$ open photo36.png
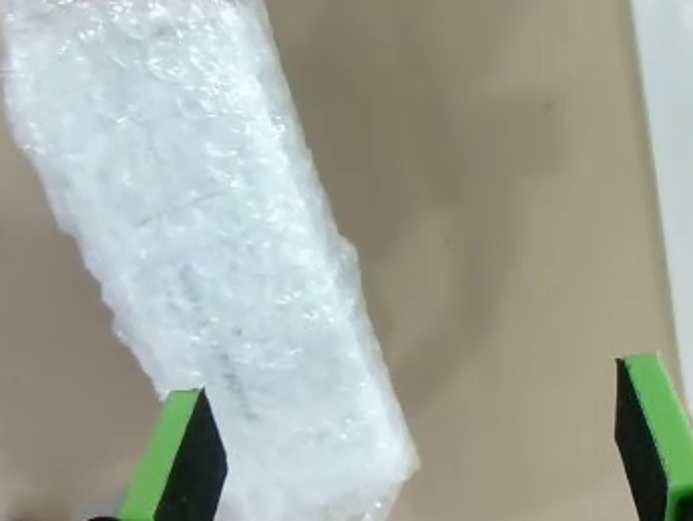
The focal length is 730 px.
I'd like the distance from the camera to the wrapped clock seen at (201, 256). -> Approximately 0.161 meters
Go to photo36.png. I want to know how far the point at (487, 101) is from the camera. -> Approximately 0.240 meters
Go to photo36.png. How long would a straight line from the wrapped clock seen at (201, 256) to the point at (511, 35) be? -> Approximately 0.136 meters
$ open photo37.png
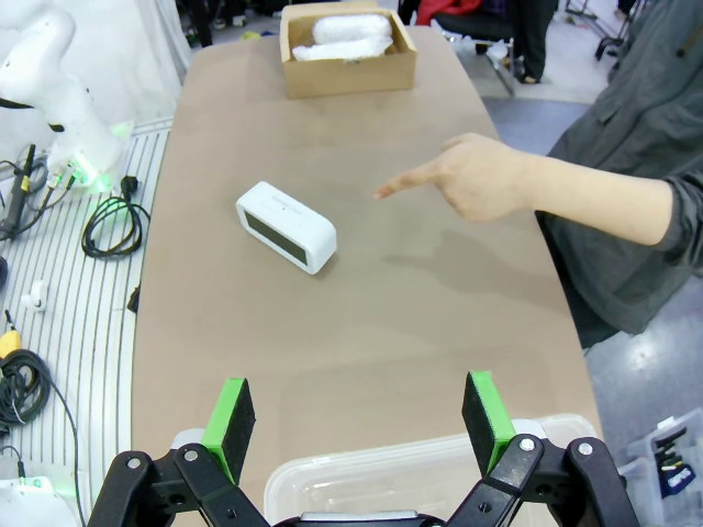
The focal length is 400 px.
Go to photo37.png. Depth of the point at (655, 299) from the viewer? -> Approximately 0.552 meters
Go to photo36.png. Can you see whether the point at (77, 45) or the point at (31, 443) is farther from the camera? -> The point at (31, 443)
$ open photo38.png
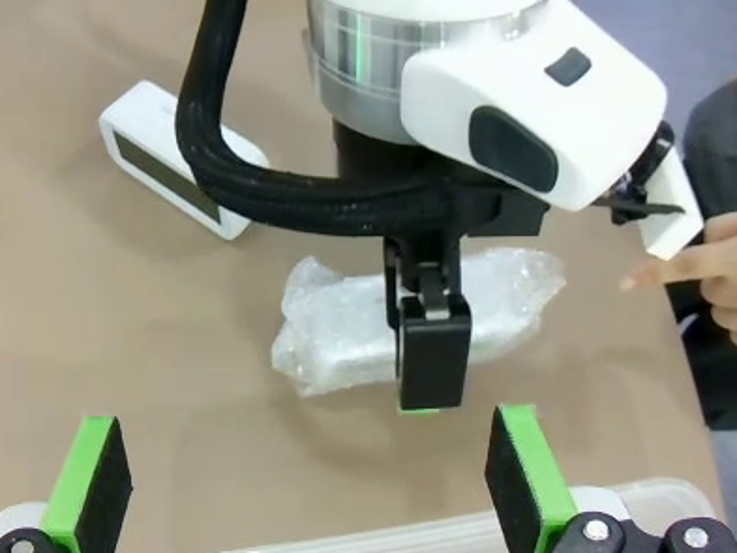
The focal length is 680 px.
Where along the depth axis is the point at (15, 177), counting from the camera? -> Approximately 0.530 meters
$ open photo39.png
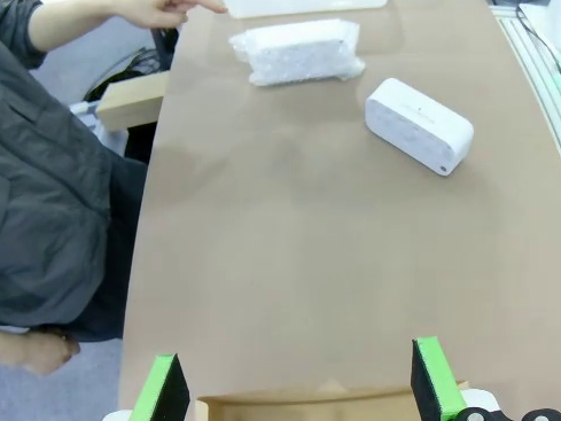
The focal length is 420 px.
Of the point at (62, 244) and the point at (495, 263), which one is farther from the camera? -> The point at (62, 244)
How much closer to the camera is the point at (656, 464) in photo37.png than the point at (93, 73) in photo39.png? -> 1.120 meters
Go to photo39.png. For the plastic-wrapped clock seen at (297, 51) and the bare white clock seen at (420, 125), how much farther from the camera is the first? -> Approximately 0.098 meters
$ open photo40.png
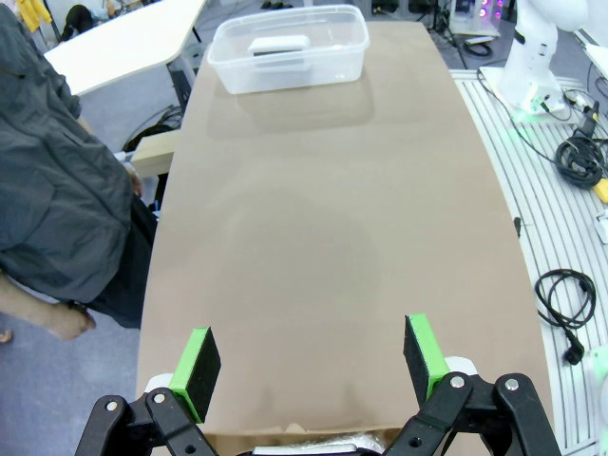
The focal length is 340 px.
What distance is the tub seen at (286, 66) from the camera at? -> Approximately 0.630 meters
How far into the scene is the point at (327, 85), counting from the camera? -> Approximately 0.687 meters
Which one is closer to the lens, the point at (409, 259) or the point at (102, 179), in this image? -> The point at (409, 259)
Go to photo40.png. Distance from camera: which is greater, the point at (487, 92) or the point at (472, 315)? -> The point at (487, 92)
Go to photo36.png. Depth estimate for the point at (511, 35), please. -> Approximately 0.233 meters
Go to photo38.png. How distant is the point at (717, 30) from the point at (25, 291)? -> Approximately 2.274 meters
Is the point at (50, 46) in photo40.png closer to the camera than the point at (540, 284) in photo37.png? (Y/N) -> N
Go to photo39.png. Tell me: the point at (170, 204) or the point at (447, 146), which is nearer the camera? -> The point at (447, 146)
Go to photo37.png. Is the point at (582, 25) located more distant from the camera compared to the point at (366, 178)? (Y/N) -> Y
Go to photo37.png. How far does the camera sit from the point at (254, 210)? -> Approximately 0.495 meters
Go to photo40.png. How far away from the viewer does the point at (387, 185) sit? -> Approximately 0.553 meters
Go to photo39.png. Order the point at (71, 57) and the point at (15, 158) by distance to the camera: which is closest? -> The point at (15, 158)
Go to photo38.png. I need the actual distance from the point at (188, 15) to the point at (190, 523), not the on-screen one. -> Approximately 0.467 meters
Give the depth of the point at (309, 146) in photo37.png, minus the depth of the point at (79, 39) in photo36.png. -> 0.510 meters
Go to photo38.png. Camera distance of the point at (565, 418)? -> Approximately 0.486 meters
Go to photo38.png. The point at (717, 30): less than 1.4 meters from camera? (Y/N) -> N
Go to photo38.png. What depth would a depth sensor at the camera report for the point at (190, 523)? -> Approximately 0.432 meters
